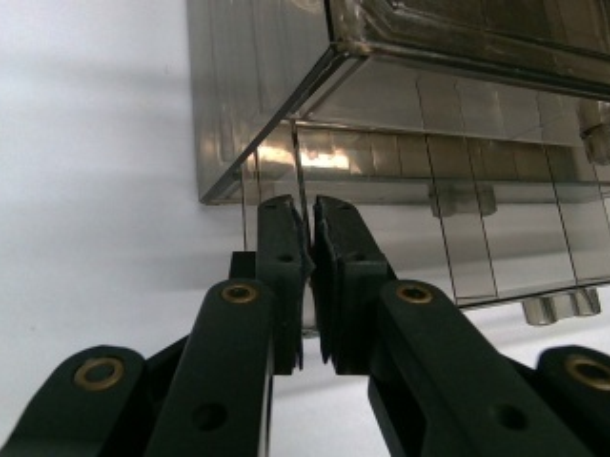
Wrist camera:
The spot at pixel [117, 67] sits 15.4 cm from the camera.
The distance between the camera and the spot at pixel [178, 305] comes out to 14.8 cm.
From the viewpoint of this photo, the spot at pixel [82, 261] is 13.6 cm away.
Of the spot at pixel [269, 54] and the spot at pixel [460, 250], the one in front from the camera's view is the spot at pixel [269, 54].
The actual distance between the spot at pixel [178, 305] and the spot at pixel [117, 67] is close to 9.4 cm.
